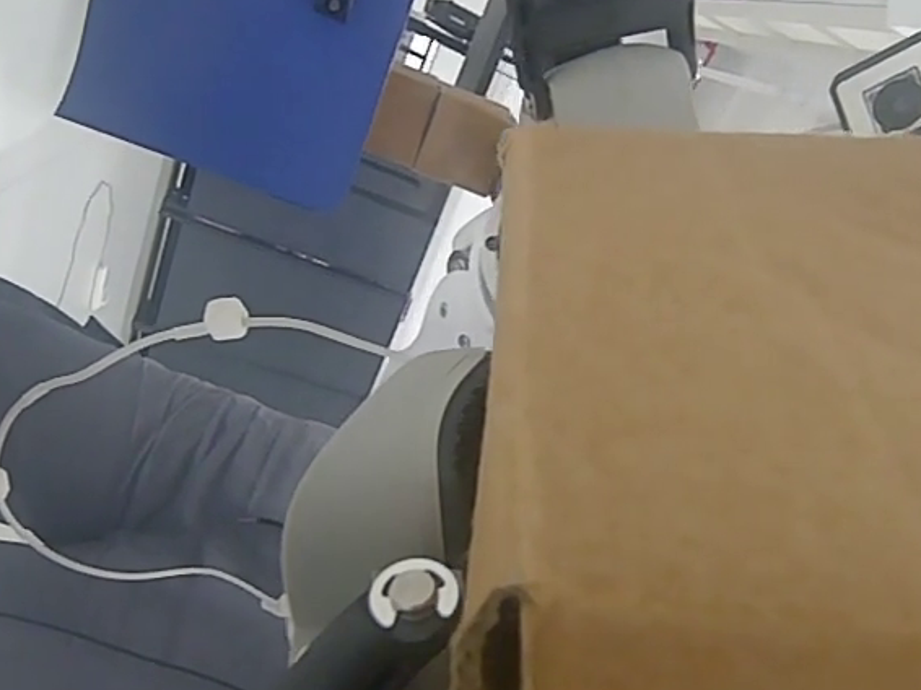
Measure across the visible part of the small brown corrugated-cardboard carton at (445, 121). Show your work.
Actual span ≈ 8.6 cm
Opposite edges: (425, 176), (458, 89)
Apparent span = √((458 − 425)² + (176 − 89)²) = 93 px
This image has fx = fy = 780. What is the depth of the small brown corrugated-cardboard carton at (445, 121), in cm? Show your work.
Depth = focal length × actual span / apparent span = 780 × 8.6 / 93 = 72.1 cm
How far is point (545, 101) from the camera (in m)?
0.209
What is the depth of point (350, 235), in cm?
337.2
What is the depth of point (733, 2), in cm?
646.3
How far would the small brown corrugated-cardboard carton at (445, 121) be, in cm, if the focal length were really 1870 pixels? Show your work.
Depth = focal length × actual span / apparent span = 1870 × 8.6 / 93 = 172.9 cm
